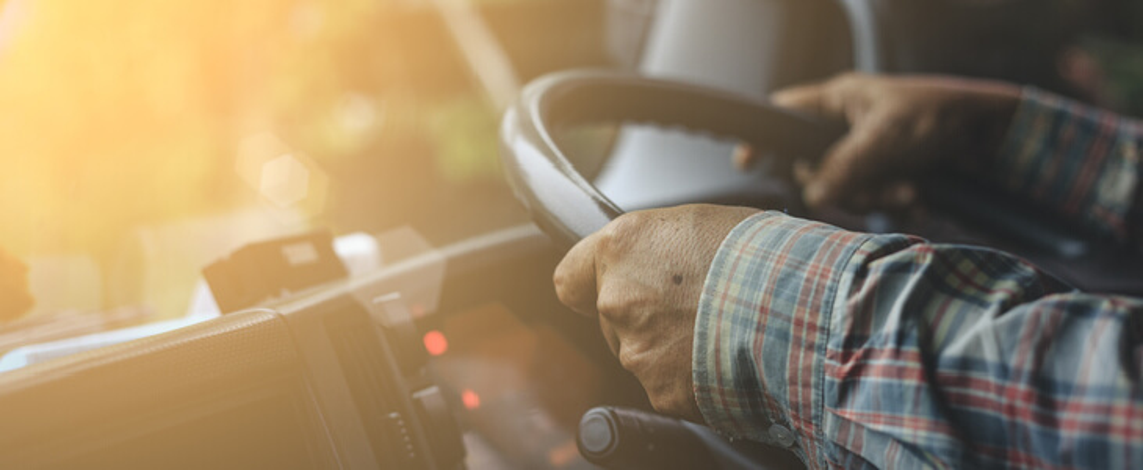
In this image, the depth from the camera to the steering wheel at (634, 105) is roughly 78.8 centimeters.
